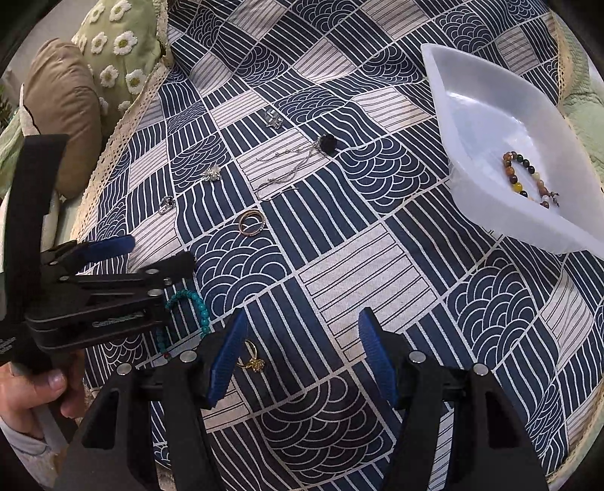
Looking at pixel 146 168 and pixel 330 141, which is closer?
pixel 330 141

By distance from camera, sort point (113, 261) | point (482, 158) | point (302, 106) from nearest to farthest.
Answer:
1. point (482, 158)
2. point (113, 261)
3. point (302, 106)

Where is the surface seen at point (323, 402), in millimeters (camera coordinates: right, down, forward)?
(15, 97, 125)

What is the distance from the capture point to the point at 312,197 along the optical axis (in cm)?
18.4

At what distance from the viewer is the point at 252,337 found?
0.492 feet

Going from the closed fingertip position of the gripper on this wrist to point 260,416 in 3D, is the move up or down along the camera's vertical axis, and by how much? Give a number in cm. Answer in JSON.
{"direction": "down", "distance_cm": 7.5}

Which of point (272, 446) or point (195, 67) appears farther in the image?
point (195, 67)

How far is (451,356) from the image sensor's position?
4.68 inches

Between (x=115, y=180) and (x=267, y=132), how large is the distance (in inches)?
10.18

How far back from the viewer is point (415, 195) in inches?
6.65

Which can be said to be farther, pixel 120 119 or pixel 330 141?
pixel 120 119

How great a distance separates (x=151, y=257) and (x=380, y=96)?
31.5 centimetres

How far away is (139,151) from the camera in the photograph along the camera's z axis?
0.287 metres

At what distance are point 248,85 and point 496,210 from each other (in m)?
0.369

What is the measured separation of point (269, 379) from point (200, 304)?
7.5cm

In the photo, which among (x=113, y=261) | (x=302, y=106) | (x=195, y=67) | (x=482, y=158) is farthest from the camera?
(x=195, y=67)

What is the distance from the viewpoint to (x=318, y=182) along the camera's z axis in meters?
0.190

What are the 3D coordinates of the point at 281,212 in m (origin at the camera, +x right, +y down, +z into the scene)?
(-0.015, -0.032, 0.185)

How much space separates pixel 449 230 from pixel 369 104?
0.574 feet

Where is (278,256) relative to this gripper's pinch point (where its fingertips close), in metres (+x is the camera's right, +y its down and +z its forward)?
(-0.017, -0.033, 0.041)

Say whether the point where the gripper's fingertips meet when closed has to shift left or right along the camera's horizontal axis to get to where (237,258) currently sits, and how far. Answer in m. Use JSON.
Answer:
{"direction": "left", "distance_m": 0.050}

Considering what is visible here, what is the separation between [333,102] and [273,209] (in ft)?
0.544

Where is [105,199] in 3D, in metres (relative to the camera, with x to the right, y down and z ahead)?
(-0.299, -0.080, 0.258)

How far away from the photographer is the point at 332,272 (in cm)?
15.8

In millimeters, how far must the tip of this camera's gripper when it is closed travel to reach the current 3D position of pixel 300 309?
23

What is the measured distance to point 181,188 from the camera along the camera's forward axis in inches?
8.75

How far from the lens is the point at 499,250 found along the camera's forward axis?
0.442 feet
